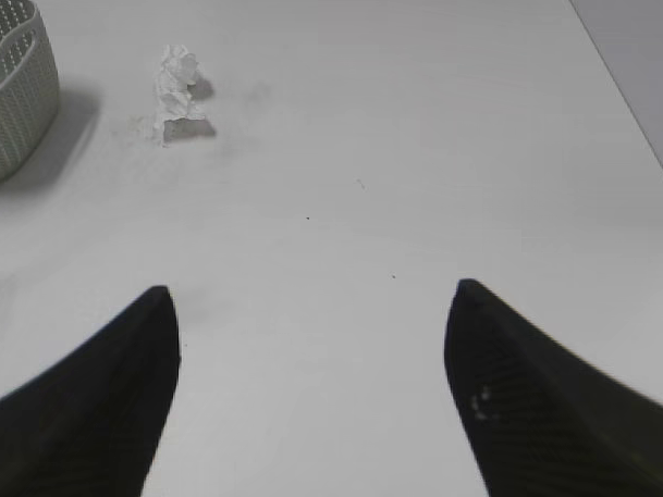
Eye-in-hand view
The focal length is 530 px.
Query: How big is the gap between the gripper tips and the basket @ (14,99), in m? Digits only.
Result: 0.373
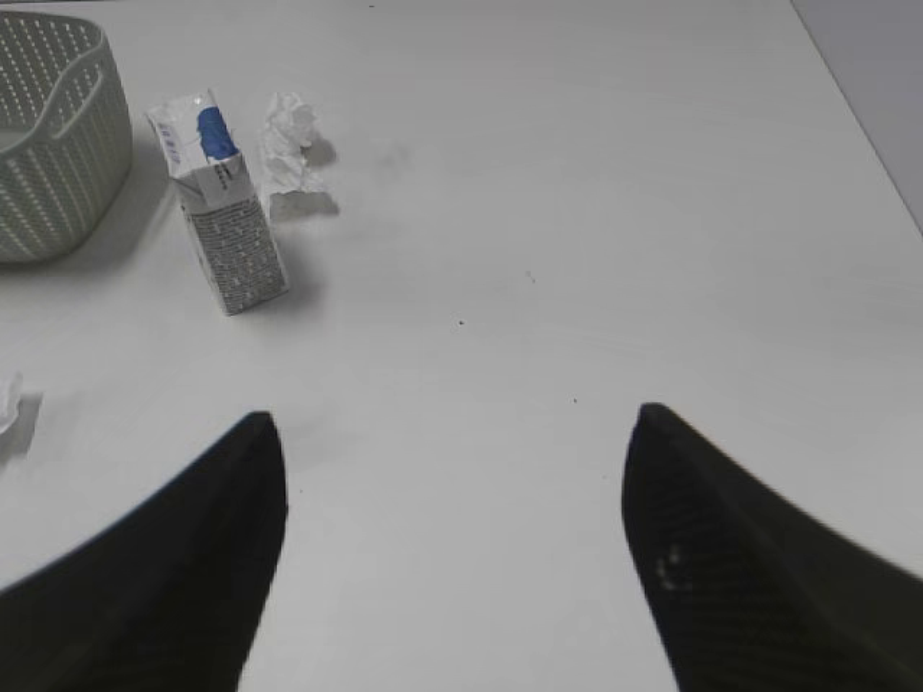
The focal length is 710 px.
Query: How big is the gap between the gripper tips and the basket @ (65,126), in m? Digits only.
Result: 0.368
